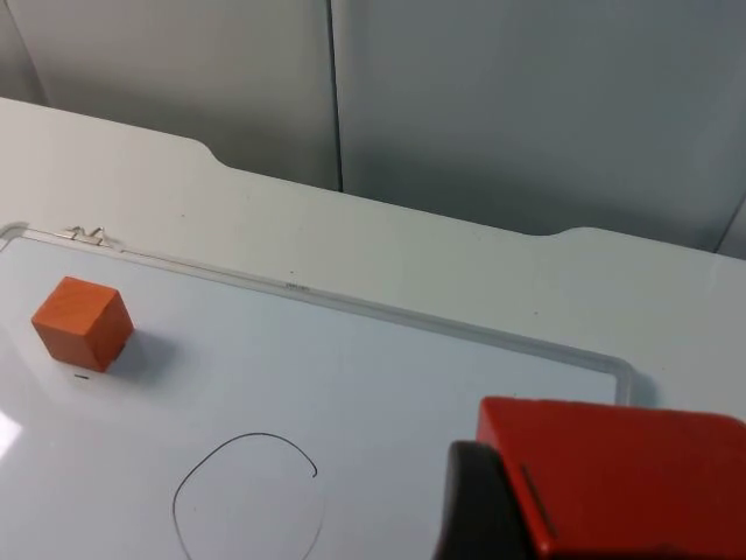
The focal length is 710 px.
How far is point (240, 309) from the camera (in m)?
0.624
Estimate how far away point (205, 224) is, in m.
0.705
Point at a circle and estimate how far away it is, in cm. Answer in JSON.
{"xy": [247, 496], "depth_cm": 51.2}
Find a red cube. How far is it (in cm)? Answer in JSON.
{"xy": [617, 466], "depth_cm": 11.3}
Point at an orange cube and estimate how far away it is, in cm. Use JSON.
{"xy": [81, 323], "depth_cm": 54.7}
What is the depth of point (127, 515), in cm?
50.5
